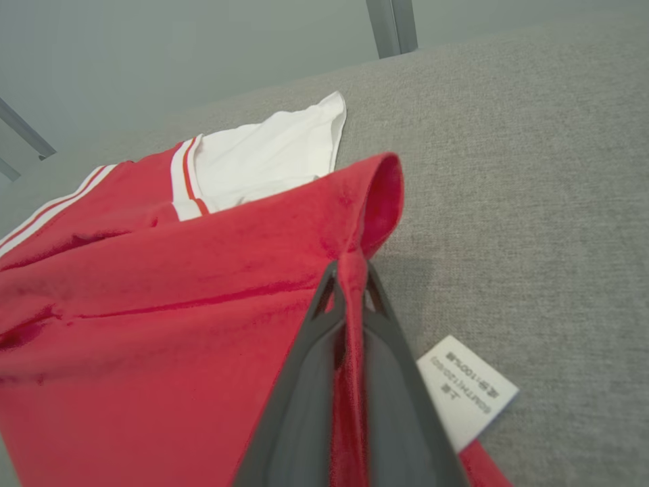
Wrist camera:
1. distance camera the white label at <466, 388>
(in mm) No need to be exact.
106 millimetres
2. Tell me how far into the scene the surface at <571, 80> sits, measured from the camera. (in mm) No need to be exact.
181 millimetres
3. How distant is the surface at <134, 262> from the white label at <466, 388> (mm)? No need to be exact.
145 millimetres
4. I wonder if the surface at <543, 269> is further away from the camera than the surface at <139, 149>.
no
